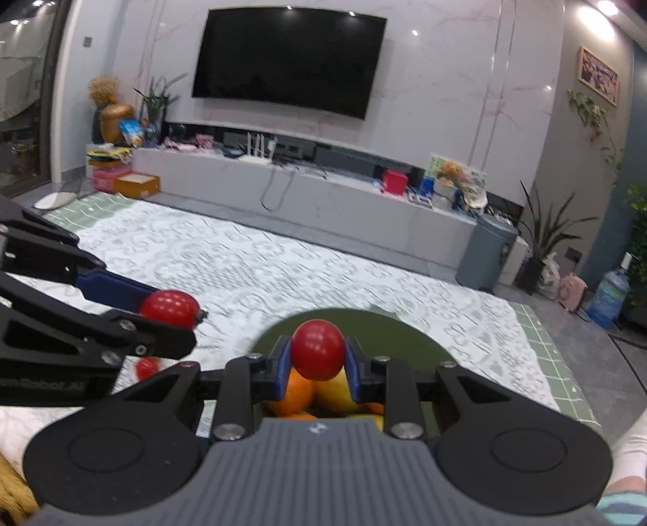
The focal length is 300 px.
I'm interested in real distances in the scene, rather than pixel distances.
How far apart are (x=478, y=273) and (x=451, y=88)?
1141 millimetres

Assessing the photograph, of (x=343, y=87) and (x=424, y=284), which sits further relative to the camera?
(x=343, y=87)

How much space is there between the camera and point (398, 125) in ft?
5.521

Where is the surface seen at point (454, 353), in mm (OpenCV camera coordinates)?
(196, 117, 398)

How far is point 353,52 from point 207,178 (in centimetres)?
122.4

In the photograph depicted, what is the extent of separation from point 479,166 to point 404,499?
6.746 ft

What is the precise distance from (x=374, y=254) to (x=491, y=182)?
955 millimetres

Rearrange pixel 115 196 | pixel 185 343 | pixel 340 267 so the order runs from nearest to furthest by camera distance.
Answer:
pixel 185 343 < pixel 340 267 < pixel 115 196

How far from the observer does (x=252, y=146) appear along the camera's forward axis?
1875mm

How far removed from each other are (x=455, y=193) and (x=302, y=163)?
0.993m

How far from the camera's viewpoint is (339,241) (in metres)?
1.759

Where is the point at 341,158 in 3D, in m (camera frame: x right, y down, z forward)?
(0.153, -0.747, 1.886)

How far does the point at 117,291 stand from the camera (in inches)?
5.22

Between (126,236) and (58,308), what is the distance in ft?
1.699

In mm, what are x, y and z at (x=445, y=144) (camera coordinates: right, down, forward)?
(795, -802, 1670)

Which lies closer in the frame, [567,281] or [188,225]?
[188,225]

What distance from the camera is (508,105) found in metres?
1.440

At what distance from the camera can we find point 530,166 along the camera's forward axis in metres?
1.566

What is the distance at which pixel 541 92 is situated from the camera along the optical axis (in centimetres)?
131.8

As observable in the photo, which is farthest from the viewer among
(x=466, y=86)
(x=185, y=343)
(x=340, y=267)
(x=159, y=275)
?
(x=466, y=86)

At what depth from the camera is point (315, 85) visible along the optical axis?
5.243 feet

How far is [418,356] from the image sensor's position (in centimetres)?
28.3

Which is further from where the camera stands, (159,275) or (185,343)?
(159,275)
